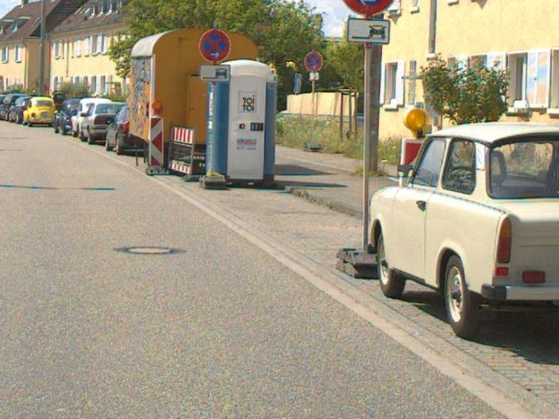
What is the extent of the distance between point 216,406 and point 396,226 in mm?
4245

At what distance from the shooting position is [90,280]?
38.5 feet

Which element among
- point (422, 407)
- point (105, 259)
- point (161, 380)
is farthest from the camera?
point (105, 259)

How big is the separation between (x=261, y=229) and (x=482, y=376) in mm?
8973

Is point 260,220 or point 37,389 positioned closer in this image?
point 37,389

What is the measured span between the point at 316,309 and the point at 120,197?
12.2 meters

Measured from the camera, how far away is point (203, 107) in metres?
29.2

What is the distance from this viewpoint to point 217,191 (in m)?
24.0

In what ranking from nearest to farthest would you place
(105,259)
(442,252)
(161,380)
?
(161,380) < (442,252) < (105,259)

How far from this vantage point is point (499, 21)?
114ft

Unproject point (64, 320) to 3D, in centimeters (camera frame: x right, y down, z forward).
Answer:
(-154, 76, 958)

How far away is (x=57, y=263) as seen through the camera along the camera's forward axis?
42.9 feet

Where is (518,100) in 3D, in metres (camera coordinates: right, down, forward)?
(5.95, -2.62, 33.96)

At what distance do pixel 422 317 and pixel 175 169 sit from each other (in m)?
19.8

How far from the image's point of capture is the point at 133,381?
24.7 ft

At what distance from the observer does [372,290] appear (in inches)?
455

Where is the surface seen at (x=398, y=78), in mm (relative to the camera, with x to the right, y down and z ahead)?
(3777, -3972, 42884)

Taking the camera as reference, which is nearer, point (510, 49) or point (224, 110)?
point (224, 110)

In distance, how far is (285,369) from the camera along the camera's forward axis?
8.08m

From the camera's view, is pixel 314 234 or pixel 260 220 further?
pixel 260 220

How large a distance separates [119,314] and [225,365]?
1972 millimetres

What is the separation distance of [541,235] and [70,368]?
10.1 ft

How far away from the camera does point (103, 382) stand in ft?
24.6
